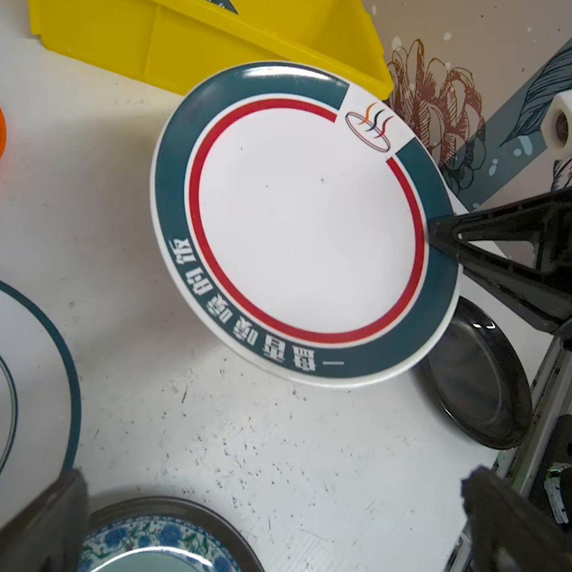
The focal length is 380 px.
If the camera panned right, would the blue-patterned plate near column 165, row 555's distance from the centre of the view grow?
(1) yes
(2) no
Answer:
(1) yes
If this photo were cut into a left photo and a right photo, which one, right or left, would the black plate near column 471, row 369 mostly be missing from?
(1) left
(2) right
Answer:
(1) left
